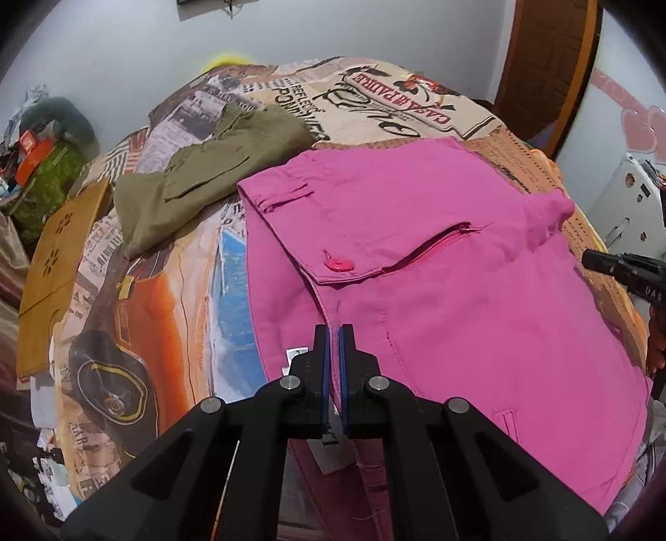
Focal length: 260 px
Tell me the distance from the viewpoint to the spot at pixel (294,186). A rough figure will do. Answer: 9 inches
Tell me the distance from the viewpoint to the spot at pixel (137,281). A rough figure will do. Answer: 9 inches
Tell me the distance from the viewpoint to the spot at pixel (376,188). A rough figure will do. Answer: 9 inches
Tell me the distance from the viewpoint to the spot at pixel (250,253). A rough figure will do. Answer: 7 inches
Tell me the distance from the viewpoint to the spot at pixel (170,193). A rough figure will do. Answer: 10 inches
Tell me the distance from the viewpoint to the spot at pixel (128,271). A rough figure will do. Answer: 10 inches
